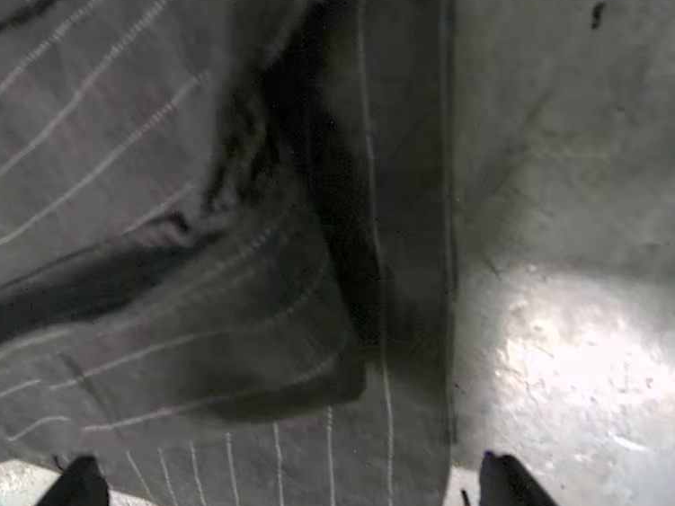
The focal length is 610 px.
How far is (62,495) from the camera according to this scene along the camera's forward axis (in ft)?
0.28

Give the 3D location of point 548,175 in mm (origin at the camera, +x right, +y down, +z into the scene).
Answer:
(43, -16, 130)

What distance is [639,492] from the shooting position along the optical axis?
5.74 inches

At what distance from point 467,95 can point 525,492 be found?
0.07m

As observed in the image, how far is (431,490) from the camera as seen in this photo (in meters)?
0.16

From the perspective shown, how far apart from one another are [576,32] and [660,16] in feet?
0.05

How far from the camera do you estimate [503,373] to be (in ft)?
0.49

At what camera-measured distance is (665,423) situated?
5.44 inches

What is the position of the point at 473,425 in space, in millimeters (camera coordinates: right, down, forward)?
(31, 37, 157)

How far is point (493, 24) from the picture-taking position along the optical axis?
0.12 meters

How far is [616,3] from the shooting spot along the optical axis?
11.4 centimetres

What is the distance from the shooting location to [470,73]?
0.13 meters

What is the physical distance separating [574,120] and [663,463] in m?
0.07

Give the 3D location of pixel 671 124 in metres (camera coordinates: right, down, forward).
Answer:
(0.062, -0.024, 0.118)

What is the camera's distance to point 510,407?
15.1 cm
